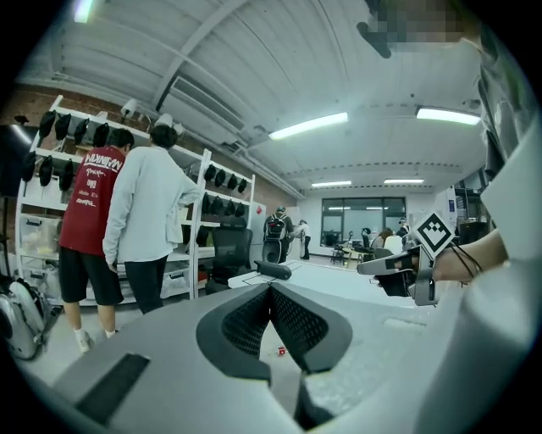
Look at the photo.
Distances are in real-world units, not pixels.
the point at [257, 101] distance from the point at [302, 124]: 0.81 m
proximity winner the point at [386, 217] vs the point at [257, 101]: the point at [257, 101]
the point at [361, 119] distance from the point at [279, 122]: 1.46 m
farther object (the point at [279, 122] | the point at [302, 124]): the point at [279, 122]
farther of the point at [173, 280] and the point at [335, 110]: the point at [335, 110]
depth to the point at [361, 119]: 1.58 m
